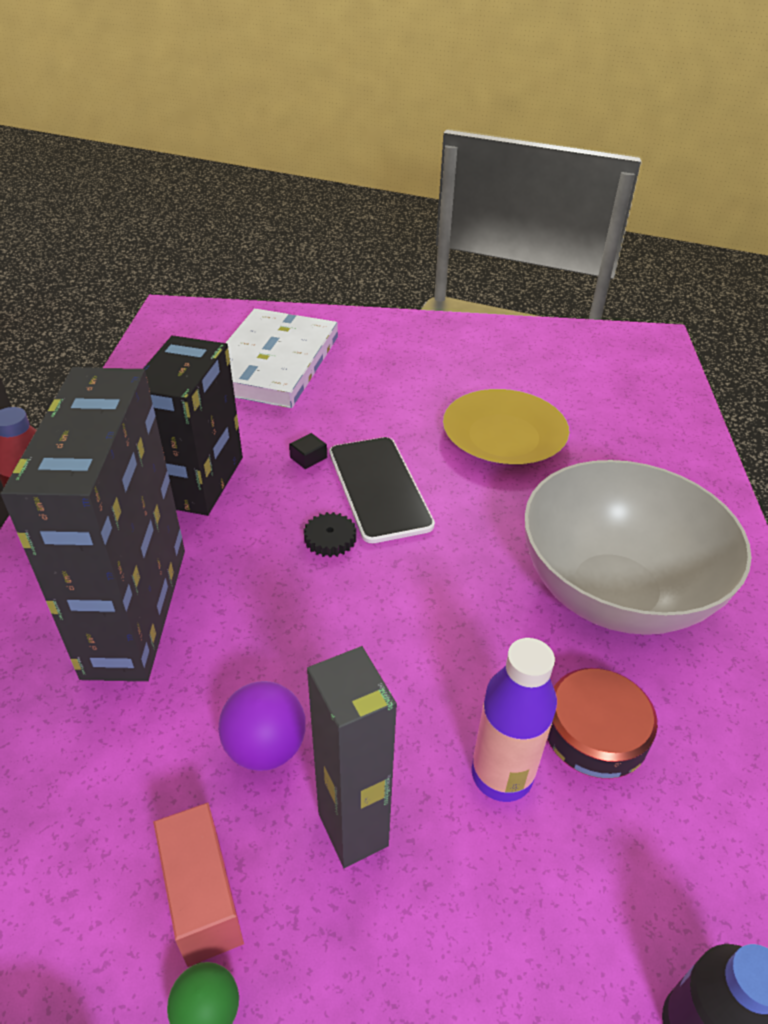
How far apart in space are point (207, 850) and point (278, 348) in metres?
0.674

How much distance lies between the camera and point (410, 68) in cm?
328.7

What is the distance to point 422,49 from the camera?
322.3 centimetres

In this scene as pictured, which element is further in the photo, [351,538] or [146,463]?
[351,538]

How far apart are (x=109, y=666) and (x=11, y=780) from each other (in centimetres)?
10.9

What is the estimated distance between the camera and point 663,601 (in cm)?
73.5

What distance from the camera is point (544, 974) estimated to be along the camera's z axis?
19.88 inches

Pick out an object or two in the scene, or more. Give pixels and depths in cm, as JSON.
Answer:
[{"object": "can", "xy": [602, 723], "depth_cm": 60.3}]

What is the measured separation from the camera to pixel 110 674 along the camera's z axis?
25.84 inches

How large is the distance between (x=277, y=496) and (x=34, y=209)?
322.9 centimetres

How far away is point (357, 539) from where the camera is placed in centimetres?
79.6

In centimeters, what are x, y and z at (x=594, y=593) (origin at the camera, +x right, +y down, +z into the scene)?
(20.2, 7.8, 74.3)

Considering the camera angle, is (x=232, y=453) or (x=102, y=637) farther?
(x=232, y=453)

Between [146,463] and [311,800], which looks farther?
[146,463]

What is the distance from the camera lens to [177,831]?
51.7 cm

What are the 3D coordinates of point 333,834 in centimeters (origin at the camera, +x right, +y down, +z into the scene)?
(-3.6, 22.7, 54.6)

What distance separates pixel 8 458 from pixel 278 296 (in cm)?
227.6

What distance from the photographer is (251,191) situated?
3.624 metres
